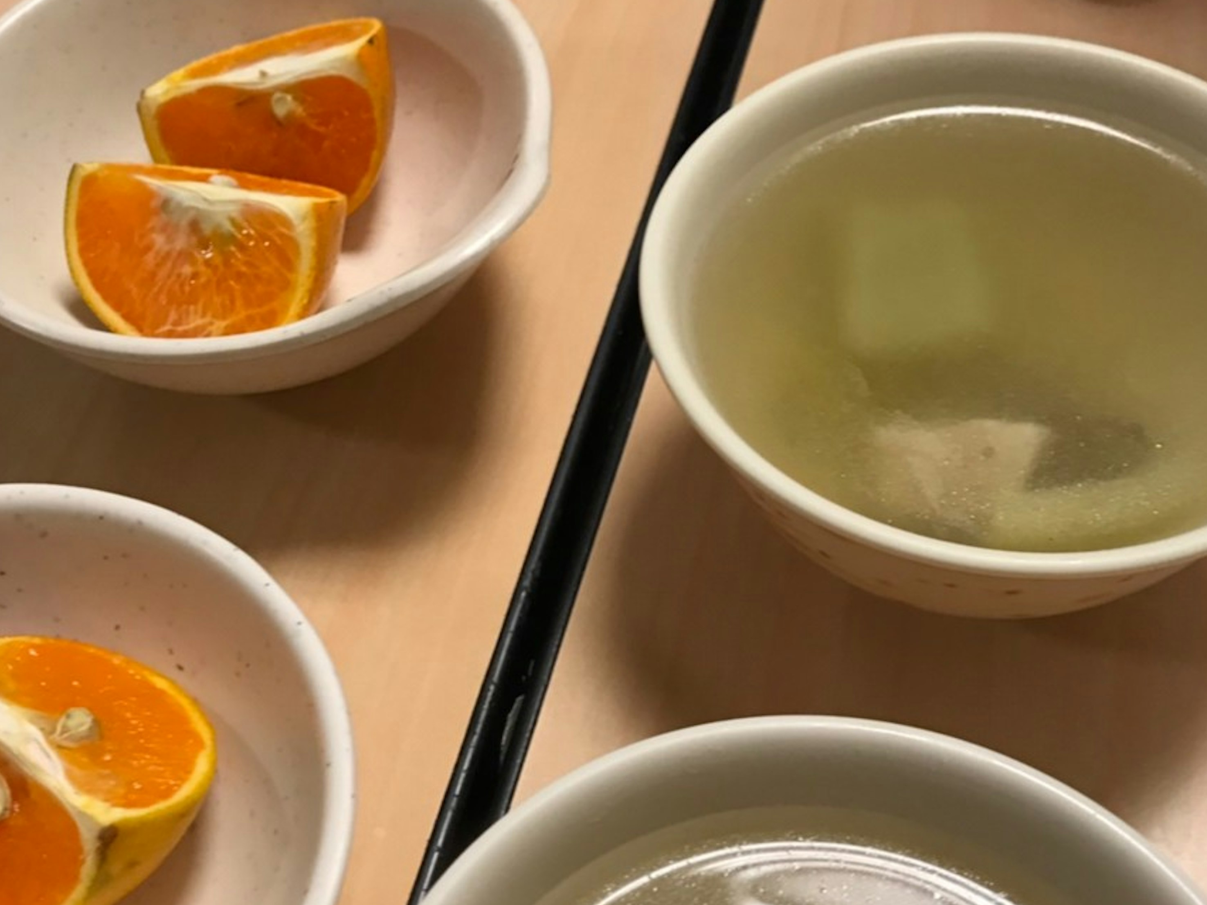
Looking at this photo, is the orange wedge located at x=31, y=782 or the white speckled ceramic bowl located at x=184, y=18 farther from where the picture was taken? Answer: The white speckled ceramic bowl lies farther out.
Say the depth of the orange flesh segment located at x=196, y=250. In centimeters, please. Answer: The camera is 44.3 cm from the orange flesh segment located at x=196, y=250.
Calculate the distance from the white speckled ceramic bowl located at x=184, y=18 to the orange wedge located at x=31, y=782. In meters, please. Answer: roughly 0.204 m
